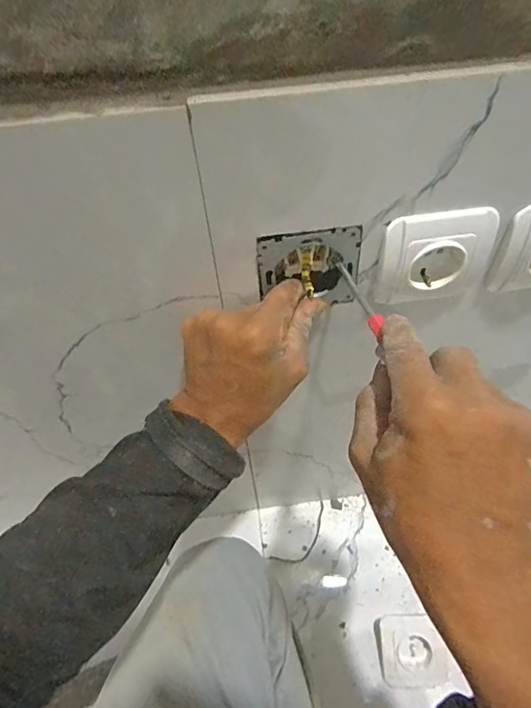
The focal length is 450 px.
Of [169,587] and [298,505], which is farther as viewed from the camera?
[298,505]

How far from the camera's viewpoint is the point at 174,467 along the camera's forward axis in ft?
0.989

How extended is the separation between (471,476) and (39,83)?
0.929 feet

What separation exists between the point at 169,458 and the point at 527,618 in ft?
0.697

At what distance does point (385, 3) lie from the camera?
22.0 cm

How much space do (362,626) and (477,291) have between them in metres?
0.471

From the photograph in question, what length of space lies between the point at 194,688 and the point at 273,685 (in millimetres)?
83

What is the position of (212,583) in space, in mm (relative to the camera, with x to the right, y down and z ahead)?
(-59, 259, 504)

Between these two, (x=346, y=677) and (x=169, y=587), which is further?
(x=346, y=677)

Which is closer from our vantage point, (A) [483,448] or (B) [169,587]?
(A) [483,448]

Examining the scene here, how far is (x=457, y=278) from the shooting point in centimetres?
33.3

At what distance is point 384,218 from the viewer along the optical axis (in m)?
0.298

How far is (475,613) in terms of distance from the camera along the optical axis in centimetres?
19.1

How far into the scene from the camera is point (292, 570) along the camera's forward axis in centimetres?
63.7

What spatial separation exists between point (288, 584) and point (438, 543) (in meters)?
0.493

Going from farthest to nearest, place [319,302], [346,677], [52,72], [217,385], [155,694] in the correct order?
[346,677] > [155,694] > [319,302] > [217,385] > [52,72]

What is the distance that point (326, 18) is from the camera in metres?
0.220

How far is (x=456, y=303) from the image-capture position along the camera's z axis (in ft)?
1.216

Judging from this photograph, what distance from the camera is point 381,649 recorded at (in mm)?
567

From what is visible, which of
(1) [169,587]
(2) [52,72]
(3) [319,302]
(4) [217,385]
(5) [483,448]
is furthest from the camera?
(1) [169,587]

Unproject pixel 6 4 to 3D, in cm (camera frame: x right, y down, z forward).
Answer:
(-11.7, -15.8, 20.2)

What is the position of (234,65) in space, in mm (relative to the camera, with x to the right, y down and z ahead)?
(-16, -150, 231)

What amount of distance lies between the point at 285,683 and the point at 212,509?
0.260 metres
